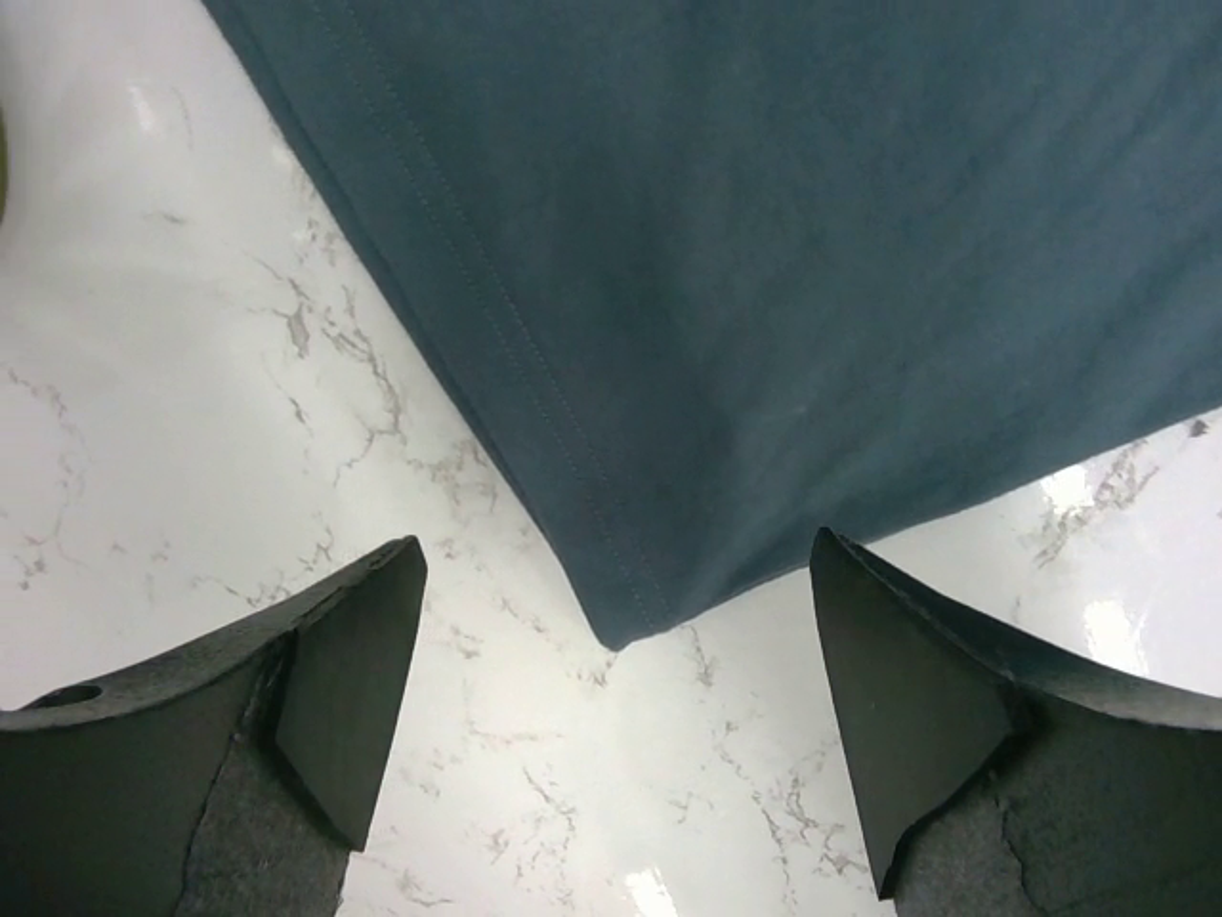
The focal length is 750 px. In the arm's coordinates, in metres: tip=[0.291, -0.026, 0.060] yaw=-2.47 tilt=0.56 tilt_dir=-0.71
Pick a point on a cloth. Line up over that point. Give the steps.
Cloth: at (753, 276)
Where the gripper would land: (638, 473)
Error right in the picture ≈ 0.027 m
Error up in the picture ≈ 0.050 m
Picture right, in the arm's axes = (cos(yaw), sin(yaw)) = (cos(-2.47), sin(-2.47)) = (-0.783, -0.622)
Picture up, in the arm's axes = (-sin(yaw), cos(yaw)) = (0.622, -0.783)
Move = error right × picture right + error up × picture up = 0.027 × (-0.783, -0.622) + 0.050 × (0.622, -0.783) = (0.010, -0.056) m
New position = tip + move = (0.291, -0.026) + (0.010, -0.056) = (0.301, -0.082) m
Length of the move = √(0.010² + (-0.056)²) = 0.057 m
Lined up to begin with (within 0.02 m)? 0.057 ≥ 0.02, so no
